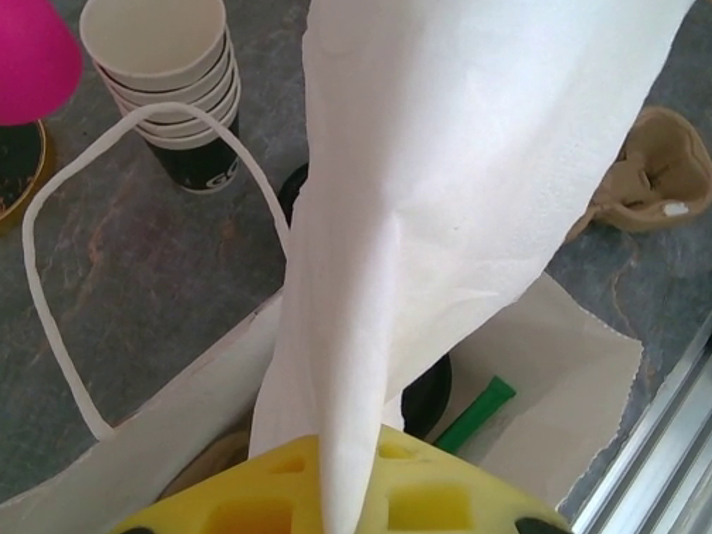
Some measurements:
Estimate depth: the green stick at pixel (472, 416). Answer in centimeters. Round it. 32 centimeters
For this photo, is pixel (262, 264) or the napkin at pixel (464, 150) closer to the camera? The napkin at pixel (464, 150)
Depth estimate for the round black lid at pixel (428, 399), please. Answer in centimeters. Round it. 30 centimeters
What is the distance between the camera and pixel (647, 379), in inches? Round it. 18 inches
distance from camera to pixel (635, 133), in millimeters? 487 millimeters
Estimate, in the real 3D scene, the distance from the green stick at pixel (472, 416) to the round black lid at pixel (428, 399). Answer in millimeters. 36 millimeters
